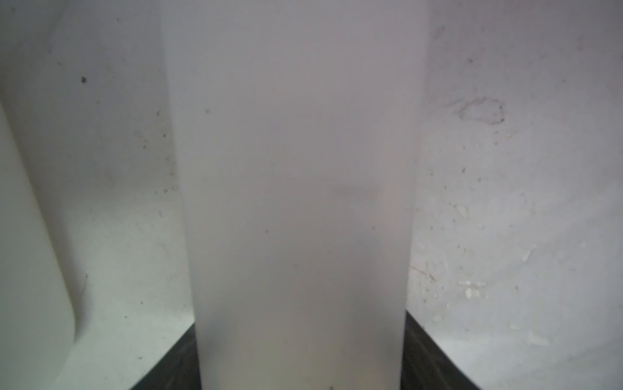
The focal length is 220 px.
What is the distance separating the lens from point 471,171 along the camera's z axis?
0.289ft

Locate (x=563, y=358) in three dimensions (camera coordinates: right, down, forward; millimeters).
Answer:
(115, 70, 98)

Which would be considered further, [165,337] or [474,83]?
[165,337]

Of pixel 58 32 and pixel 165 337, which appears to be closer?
pixel 58 32

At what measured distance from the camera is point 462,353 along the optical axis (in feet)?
0.334

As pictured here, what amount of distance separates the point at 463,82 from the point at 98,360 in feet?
0.737

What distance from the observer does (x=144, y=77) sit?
9.4 cm

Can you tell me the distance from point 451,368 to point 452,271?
0.141 ft

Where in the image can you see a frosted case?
(296, 169)

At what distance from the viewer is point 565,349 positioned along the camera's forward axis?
3.81 inches

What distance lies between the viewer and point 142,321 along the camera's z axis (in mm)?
117

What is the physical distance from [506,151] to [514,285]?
0.178 feet

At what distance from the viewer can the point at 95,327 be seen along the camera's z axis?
4.73 inches

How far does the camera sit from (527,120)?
8.3 centimetres

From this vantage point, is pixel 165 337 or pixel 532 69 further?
pixel 165 337

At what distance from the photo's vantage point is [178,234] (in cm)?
10.5

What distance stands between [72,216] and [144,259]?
0.136 ft

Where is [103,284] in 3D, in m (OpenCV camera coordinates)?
(-0.107, 0.045, 0.115)
